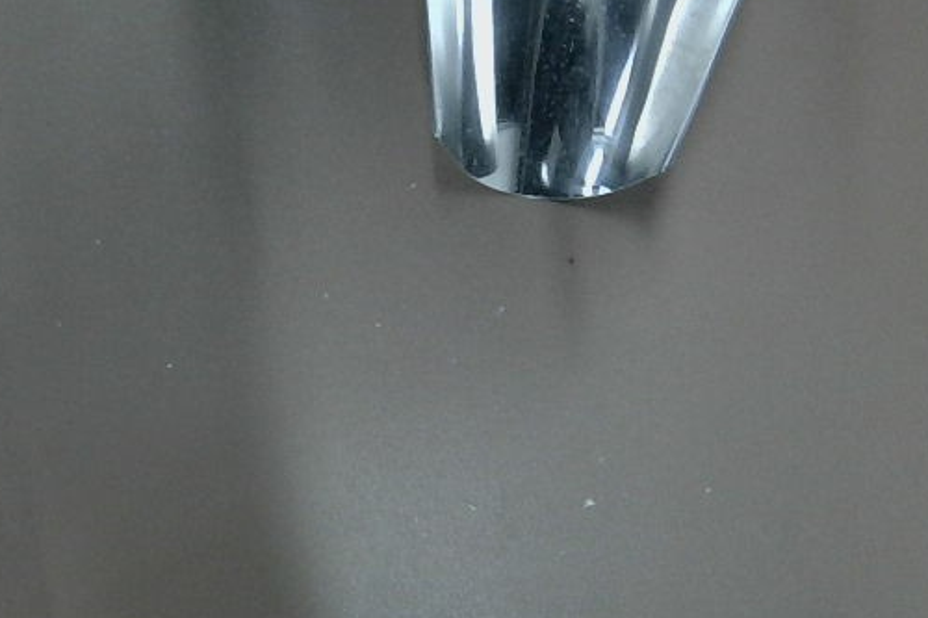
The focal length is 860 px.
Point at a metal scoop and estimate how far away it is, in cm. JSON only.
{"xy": [604, 30], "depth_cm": 24.3}
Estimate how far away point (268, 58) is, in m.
0.264
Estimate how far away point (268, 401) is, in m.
0.278
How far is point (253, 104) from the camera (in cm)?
26.6
